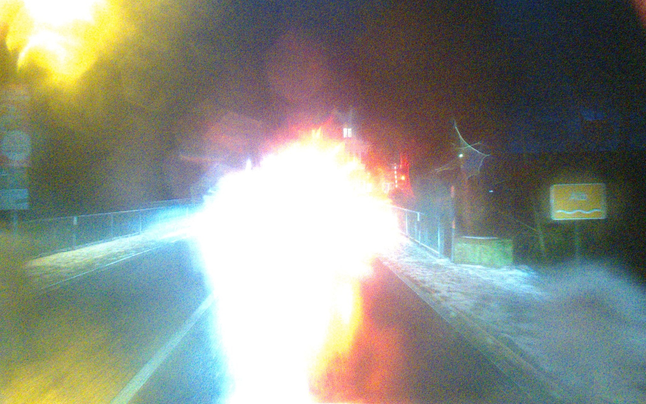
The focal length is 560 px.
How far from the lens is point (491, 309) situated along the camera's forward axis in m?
7.27

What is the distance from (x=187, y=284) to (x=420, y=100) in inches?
1099

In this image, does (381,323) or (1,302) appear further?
(1,302)

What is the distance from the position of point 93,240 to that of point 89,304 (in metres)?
9.65

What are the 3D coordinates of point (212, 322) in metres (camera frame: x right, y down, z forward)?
(-1.30, 1.36, 6.65)

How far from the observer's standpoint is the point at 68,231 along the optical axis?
50.6ft

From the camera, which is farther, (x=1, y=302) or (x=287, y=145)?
(x=287, y=145)

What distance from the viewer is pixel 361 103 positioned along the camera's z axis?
35.2m

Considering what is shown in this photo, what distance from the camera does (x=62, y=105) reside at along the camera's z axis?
22547 millimetres

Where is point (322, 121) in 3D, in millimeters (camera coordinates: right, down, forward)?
(-92, -10084, 73527)

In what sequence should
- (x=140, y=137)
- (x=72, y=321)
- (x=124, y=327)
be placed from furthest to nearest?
(x=140, y=137) > (x=72, y=321) > (x=124, y=327)

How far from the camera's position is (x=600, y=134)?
21.3m

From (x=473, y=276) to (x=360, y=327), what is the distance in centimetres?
428

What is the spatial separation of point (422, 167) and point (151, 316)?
25.5 meters

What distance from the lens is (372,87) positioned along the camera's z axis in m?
33.7

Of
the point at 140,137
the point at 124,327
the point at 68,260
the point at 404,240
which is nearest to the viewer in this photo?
the point at 124,327

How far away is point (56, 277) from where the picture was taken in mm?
10965

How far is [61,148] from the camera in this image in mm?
23127

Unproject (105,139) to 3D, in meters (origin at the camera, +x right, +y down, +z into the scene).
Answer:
(-10.15, -2.77, 26.17)

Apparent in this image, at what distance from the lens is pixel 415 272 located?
10.8 metres

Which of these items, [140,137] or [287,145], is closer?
[140,137]

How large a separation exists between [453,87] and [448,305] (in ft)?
87.3

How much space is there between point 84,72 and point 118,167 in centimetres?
448
